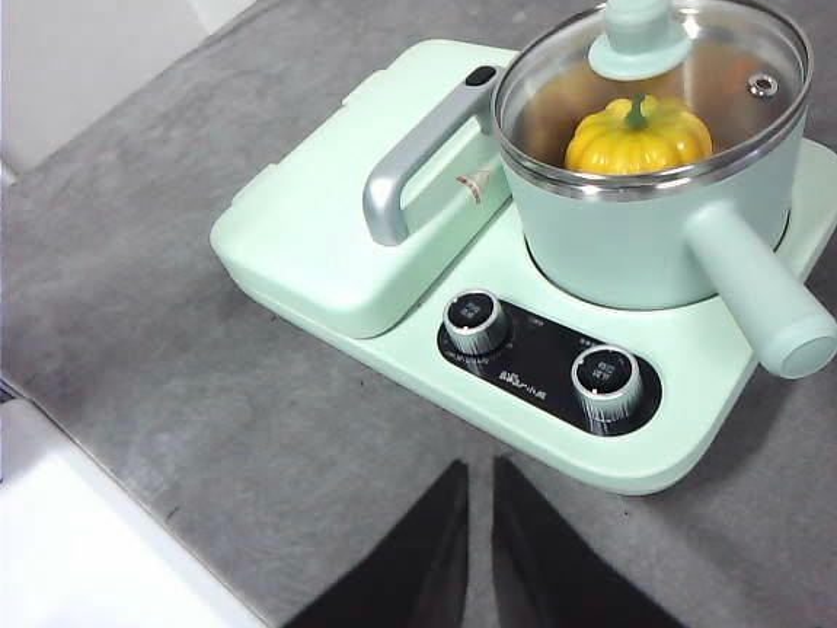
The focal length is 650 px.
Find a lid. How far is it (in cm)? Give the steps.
Pixel: (719, 53)
Edge pixels: (494, 98), (809, 76)
Apparent span = √((809 - 494)² + (98 - 76)²) = 316 px
Physical span ≈ 15.4 cm
Depth = focal length × physical span / apparent span = 650 × 15.4 / 316 = 31.7 cm
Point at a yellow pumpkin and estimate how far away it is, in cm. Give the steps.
Pixel: (645, 136)
Edge pixels: (573, 140), (706, 128)
Apparent span = √((706 - 573)² + (140 - 128)²) = 134 px
Physical span ≈ 7.3 cm
Depth = focal length × physical span / apparent span = 650 × 7.3 / 134 = 35.4 cm
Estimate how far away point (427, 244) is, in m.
0.394
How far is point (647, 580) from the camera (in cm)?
32.5
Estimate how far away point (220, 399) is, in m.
0.473
